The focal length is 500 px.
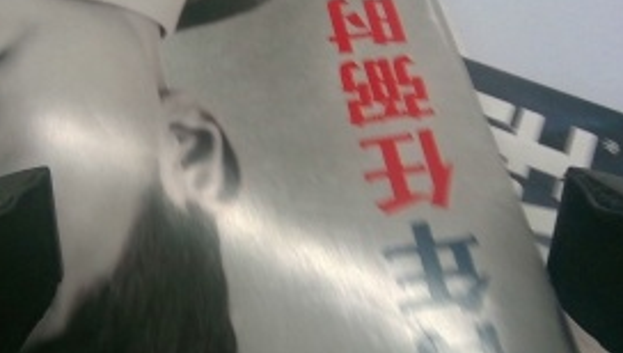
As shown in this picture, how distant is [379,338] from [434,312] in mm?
11

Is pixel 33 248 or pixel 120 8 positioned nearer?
pixel 33 248

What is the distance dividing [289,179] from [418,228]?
2.5 centimetres

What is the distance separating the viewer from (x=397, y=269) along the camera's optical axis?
0.092 metres

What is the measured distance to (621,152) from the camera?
0.452 feet

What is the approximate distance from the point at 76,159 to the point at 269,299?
0.146 feet

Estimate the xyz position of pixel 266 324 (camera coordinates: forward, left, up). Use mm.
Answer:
(86, 8, -25)

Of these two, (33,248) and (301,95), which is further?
(301,95)

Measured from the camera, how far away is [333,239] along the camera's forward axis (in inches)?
3.65

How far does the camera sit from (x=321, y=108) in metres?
0.103

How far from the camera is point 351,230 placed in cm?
9.4

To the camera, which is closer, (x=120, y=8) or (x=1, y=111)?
(x=1, y=111)

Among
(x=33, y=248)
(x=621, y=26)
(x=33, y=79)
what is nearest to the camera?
(x=33, y=248)

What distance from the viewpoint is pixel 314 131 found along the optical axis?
100 millimetres

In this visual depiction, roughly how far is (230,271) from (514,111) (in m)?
0.091

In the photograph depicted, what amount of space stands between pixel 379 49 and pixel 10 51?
0.082 meters

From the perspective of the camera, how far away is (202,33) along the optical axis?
110 millimetres

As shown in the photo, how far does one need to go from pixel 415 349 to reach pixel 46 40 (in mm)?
97

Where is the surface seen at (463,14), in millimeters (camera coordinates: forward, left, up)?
(157, -46, 50)

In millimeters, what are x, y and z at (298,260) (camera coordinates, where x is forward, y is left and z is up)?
(90, 3, -15)

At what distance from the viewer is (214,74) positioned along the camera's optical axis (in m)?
0.104

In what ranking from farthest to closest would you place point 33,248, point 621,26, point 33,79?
point 621,26 > point 33,79 > point 33,248

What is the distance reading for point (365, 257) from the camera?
0.092m
